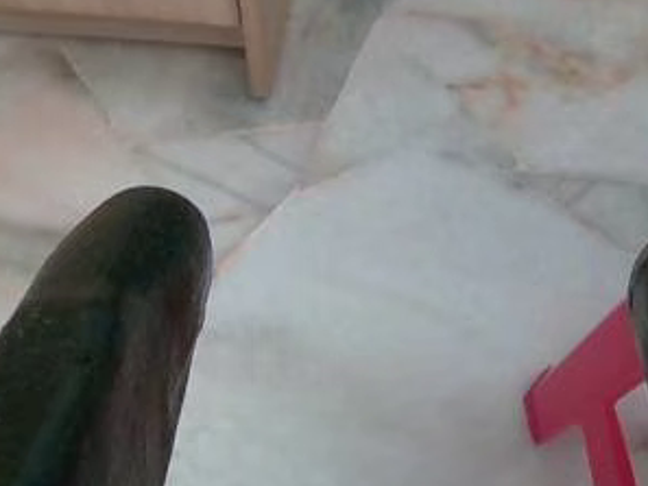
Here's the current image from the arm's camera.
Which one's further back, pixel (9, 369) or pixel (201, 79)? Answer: pixel (201, 79)
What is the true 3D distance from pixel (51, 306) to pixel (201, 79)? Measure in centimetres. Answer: 75.9
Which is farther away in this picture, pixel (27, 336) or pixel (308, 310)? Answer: pixel (308, 310)
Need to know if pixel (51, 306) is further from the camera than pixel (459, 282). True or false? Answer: False.
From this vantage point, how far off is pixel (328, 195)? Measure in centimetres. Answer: 74.6
